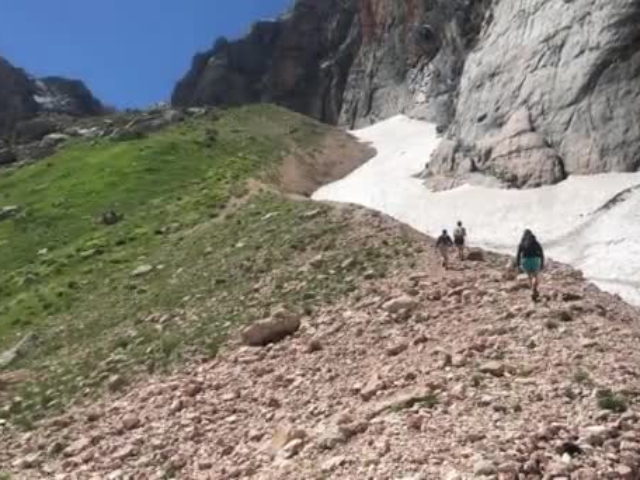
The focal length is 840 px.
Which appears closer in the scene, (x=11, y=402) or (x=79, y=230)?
(x=11, y=402)

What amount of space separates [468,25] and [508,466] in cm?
6948

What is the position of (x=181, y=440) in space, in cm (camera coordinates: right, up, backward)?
(-273, -395, -1671)

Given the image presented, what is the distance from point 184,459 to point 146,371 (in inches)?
243

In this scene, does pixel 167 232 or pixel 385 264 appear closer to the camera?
pixel 385 264

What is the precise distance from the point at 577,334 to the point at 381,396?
14.5 feet

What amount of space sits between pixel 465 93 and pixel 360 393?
44.3m

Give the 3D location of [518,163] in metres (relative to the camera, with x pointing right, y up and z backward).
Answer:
(11.14, 4.29, -46.47)

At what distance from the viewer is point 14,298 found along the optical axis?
38.8 m

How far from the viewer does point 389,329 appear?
1974 cm

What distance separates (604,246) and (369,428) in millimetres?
21245

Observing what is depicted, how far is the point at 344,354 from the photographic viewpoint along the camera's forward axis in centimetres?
1898

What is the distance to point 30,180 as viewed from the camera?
73410mm

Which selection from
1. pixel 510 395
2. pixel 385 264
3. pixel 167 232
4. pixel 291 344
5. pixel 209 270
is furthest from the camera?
pixel 167 232

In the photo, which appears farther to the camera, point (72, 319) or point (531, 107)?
point (531, 107)

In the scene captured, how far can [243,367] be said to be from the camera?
19834mm

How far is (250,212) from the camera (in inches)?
1620

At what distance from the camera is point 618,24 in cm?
4640

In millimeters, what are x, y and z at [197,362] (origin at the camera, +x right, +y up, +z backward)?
(-3083, -3090, -21245)

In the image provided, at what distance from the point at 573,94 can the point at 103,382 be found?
33470 mm

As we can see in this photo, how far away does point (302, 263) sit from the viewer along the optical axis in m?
27.6

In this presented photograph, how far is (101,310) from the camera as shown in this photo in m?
31.1

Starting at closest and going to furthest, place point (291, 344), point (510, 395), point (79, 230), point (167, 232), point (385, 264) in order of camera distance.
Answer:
point (510, 395) → point (291, 344) → point (385, 264) → point (167, 232) → point (79, 230)
